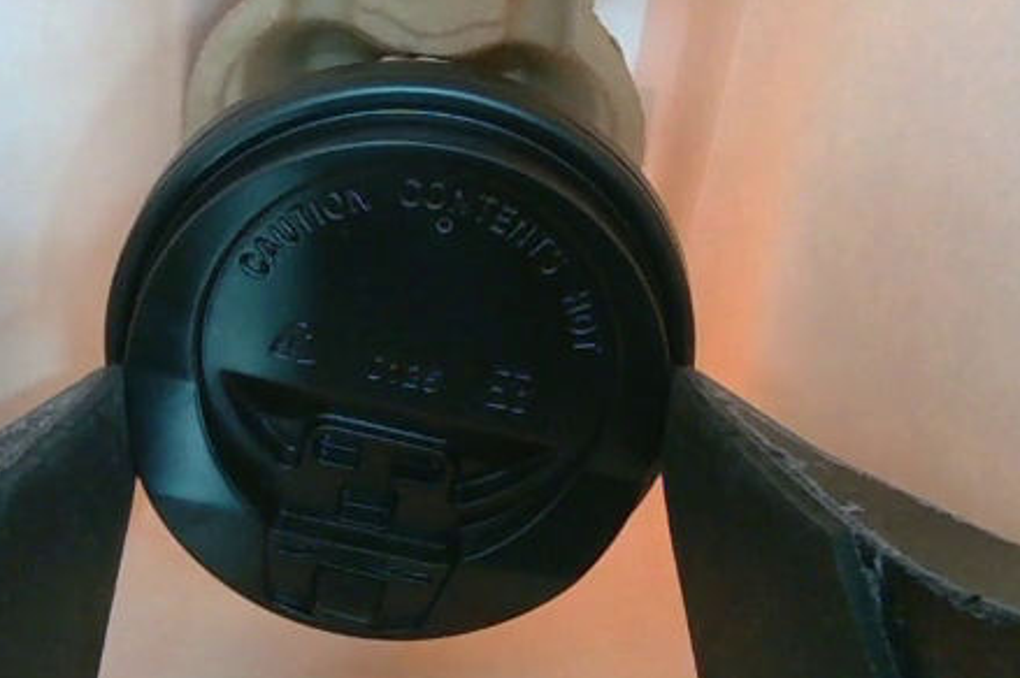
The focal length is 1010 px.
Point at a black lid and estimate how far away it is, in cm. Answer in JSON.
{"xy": [403, 319], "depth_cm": 13.8}
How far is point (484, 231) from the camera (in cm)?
13.3
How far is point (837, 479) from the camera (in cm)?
10.3
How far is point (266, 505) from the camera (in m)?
0.147
